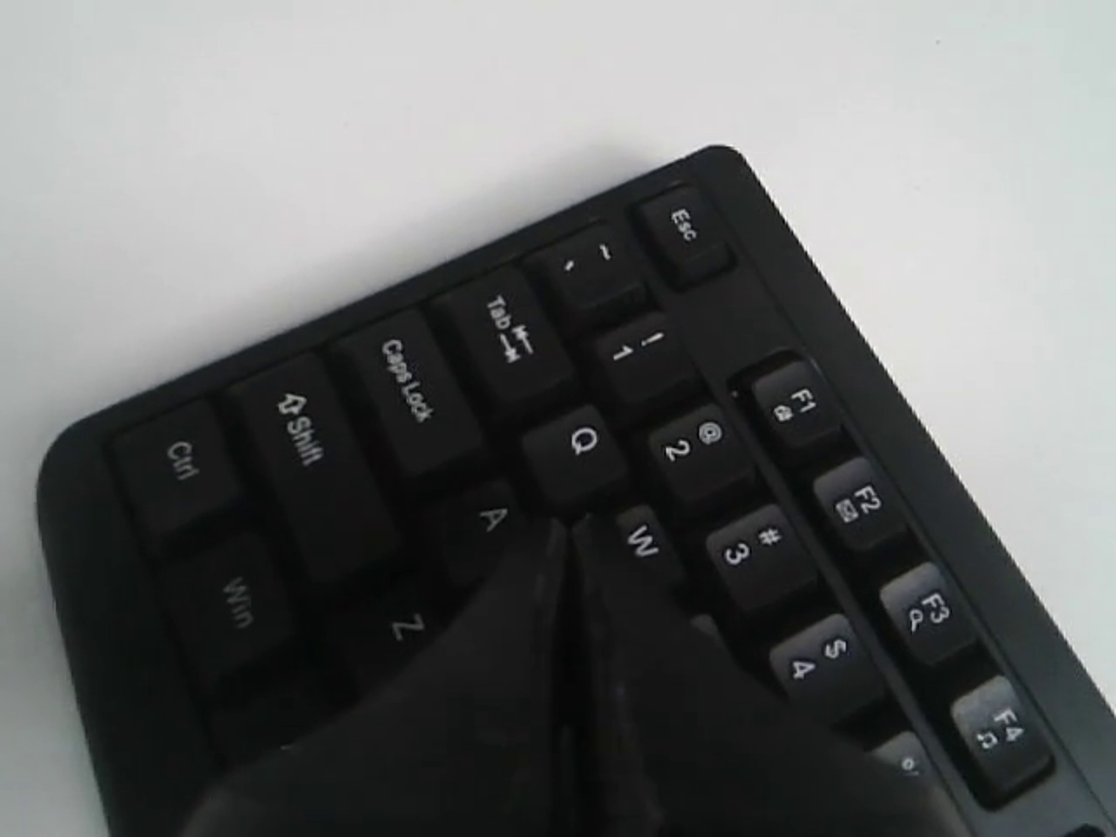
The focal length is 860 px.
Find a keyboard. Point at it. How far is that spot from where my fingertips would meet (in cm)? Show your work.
Where the fingertips would meet: pixel (568, 626), depth ≈ 12.0 cm
Keyboard: pixel (269, 527), depth ≈ 13.6 cm
Ahead = object depth − fingertip depth = 13.6 − 12.0 = 1.6 cm
Right of the fingertips ≈ -4.7 cm
Down from the fingertips ≈ -1.1 cm
Distance = √(ahead² + right² + down²) = √(1.6² + (-4.7)² + (-1.1)²) = 5.1 cm
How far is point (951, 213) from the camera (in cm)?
19.0
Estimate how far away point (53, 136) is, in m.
0.174
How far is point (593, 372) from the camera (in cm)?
14.7
